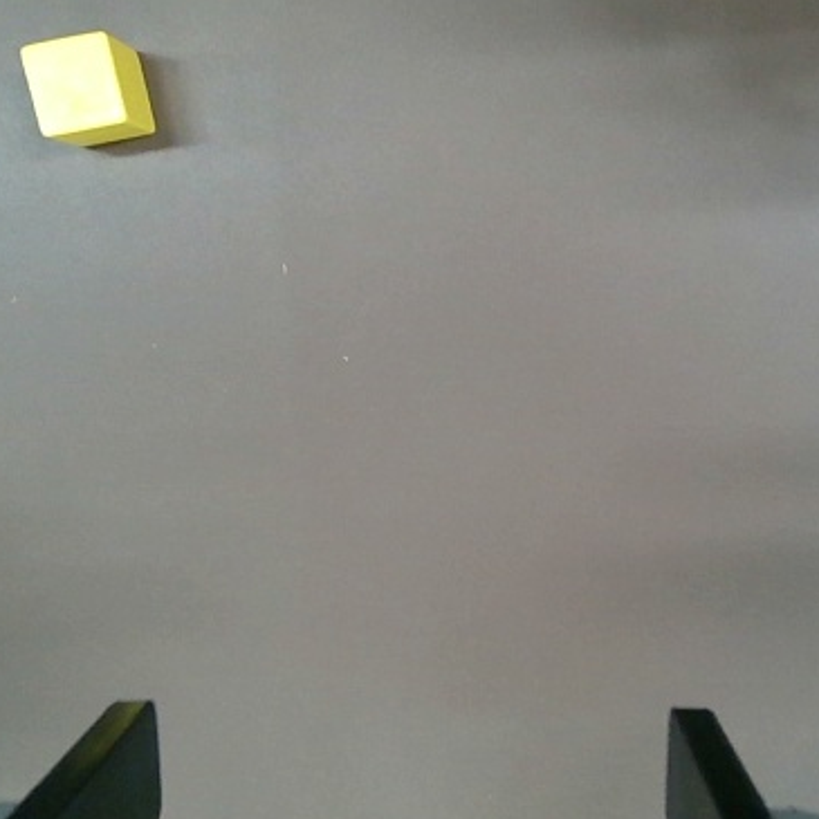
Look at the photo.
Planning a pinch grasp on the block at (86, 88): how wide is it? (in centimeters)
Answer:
6.6
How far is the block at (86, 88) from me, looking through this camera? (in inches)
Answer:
18.7
